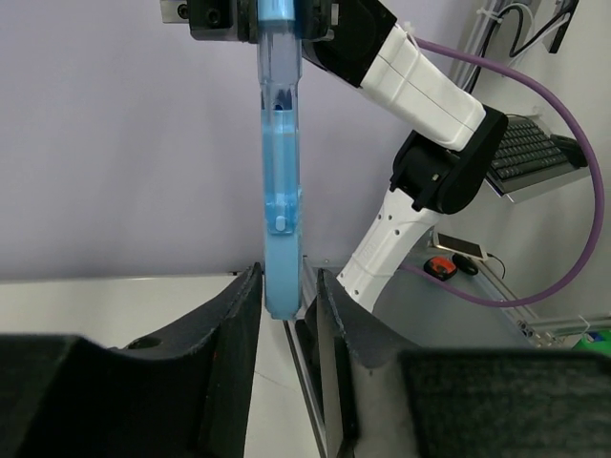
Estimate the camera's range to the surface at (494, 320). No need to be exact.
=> 81 centimeters
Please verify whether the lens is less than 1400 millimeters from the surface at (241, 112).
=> yes
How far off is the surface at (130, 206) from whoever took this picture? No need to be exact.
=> 69 centimeters
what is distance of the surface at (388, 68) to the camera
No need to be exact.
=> 30 centimeters
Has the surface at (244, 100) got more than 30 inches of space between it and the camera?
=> no
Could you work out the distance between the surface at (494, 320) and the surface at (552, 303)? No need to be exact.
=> 35 centimeters
